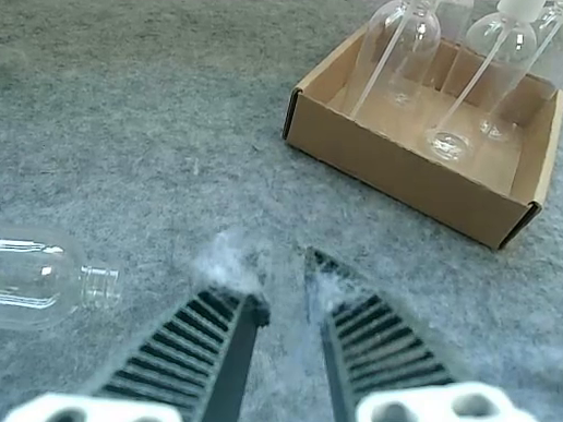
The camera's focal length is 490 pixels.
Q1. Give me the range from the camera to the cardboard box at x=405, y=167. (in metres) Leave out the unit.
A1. 0.282

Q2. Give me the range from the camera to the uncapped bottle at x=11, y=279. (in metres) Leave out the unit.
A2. 0.221

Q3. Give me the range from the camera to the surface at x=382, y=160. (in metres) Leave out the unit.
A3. 0.287

